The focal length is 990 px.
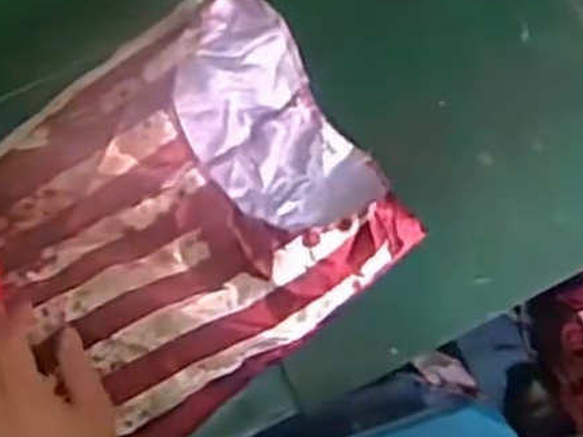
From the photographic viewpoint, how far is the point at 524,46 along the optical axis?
0.89 metres

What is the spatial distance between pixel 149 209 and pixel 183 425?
16.6 centimetres

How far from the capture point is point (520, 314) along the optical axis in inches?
60.28

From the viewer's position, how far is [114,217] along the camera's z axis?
29.71 inches

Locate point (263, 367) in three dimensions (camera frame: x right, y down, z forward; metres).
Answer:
(-0.023, 0.117, 0.785)

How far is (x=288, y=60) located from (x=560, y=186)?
0.27 m

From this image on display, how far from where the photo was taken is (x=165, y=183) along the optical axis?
0.77m

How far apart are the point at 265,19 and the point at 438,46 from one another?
0.841ft

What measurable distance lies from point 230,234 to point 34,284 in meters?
0.15

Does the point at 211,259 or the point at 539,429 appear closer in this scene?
the point at 211,259

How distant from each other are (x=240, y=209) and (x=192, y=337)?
0.349 ft

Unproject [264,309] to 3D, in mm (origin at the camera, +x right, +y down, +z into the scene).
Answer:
(-21, 69, 756)

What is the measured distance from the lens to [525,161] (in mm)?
883

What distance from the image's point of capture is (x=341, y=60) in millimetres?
1020

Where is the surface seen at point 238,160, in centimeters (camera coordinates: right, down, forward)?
(-4.3, -4.7, 79.3)

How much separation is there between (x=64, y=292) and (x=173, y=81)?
18.1 centimetres

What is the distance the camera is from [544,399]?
4.965 ft

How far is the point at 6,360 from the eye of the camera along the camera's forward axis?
63.2cm

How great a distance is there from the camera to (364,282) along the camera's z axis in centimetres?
79.0
